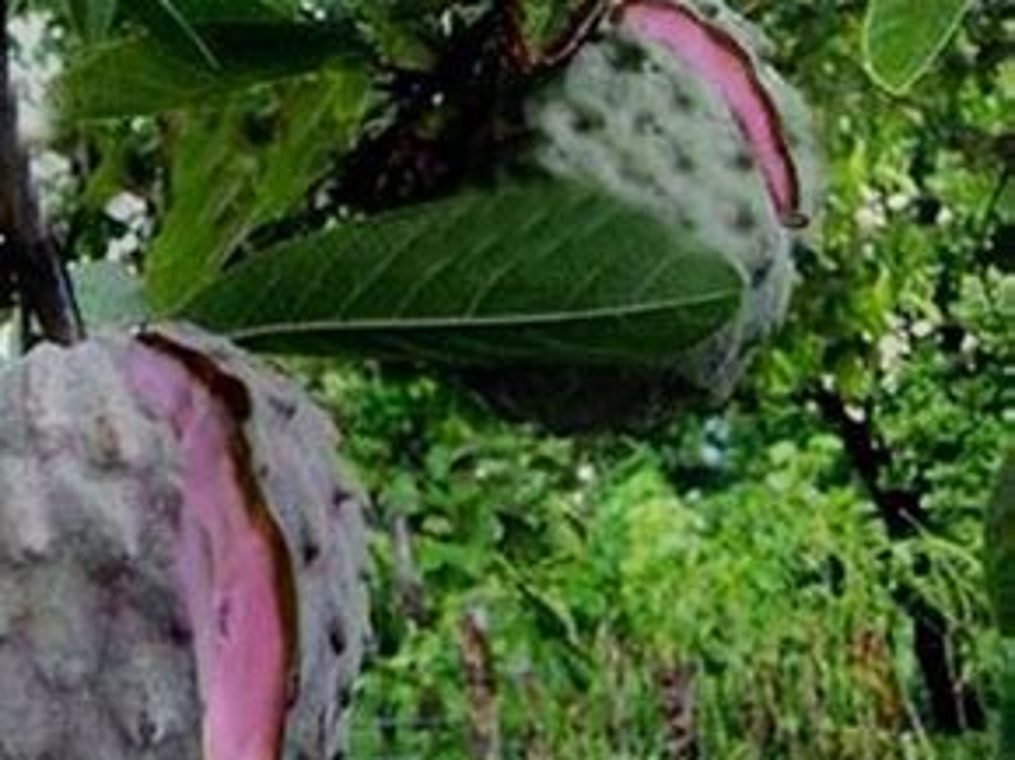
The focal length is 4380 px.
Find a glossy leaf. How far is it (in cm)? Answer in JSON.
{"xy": [484, 285], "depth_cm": 88.9}
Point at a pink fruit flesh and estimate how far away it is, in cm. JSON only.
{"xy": [222, 632], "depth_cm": 81.4}
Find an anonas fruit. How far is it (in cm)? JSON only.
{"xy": [110, 621], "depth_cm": 81.1}
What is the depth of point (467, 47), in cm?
103.8
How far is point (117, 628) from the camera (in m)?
0.81
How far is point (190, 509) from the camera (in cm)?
82.0
